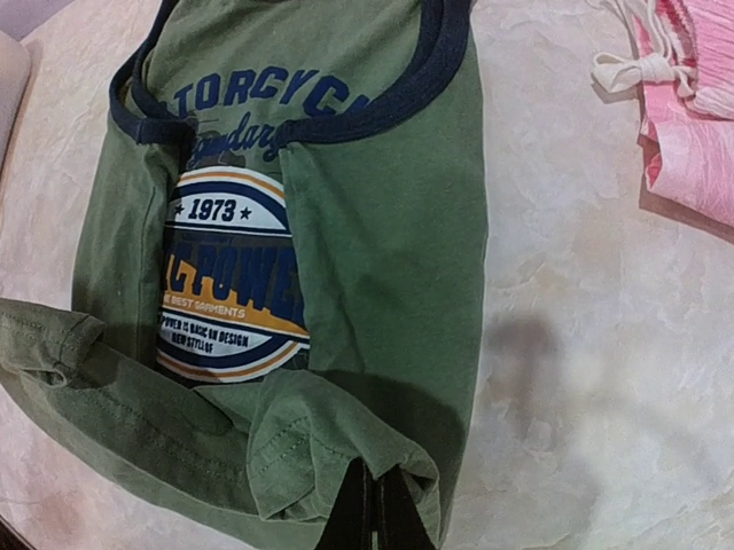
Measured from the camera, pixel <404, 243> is 18.5 centimeters away.
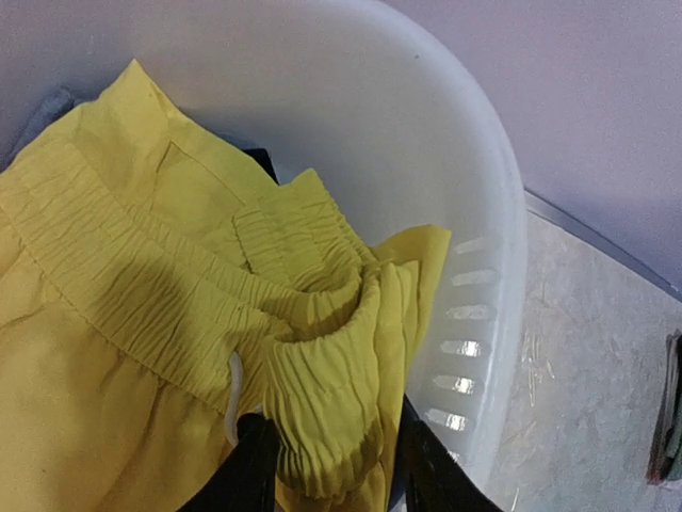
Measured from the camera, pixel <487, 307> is 10.7 centimeters away.
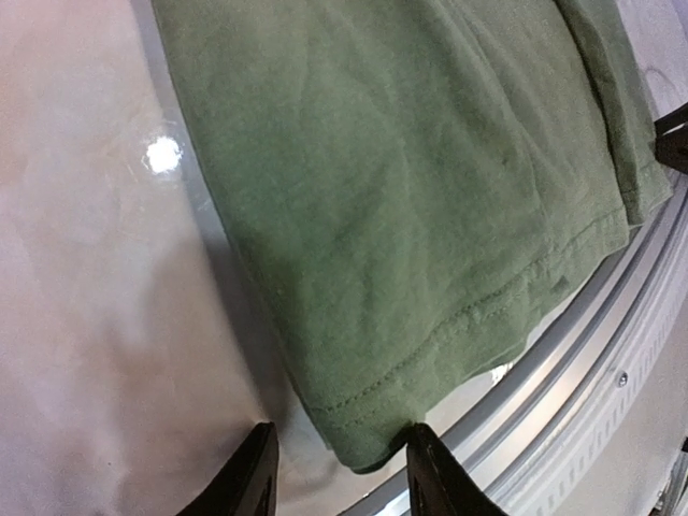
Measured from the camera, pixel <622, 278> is 17.8 centimeters away.
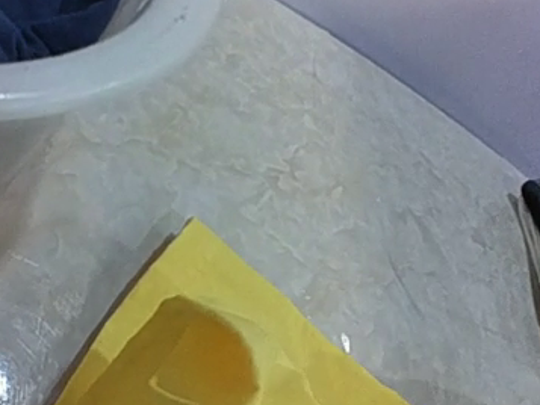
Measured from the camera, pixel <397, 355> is 36.6 centimeters away.
